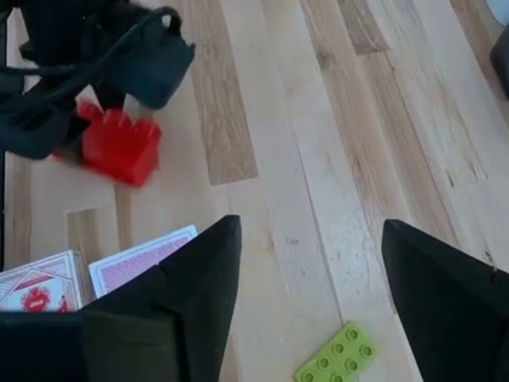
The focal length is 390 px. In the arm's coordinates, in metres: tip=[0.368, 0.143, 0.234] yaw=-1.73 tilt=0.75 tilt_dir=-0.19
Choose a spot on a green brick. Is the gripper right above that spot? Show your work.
Green brick: at (339, 352)
Spot straight below the gripper: (282, 297)
Gap right in the picture ≈ 0.046 m
Gap up in the picture ≈ -0.042 m
Picture right, in the arm's axes = (cos(yaw), sin(yaw)) = (cos(-1.73), sin(-1.73)) = (-0.159, -0.987)
Picture up, in the arm's axes = (-sin(yaw), cos(yaw)) = (0.987, -0.159)
Move = gap right · picture right + gap up · picture up = 0.046 · (-0.159, -0.987) + (-0.042) · (0.987, -0.159) = (-0.049, -0.039) m
New position = tip + move = (0.368, 0.143) + (-0.049, -0.039) = (0.319, 0.104) m
Distance to move = √((-0.049)² + (-0.039)²) = 0.063 m
Lined up (within 0.02 m)? 0.063 ≥ 0.02, so no
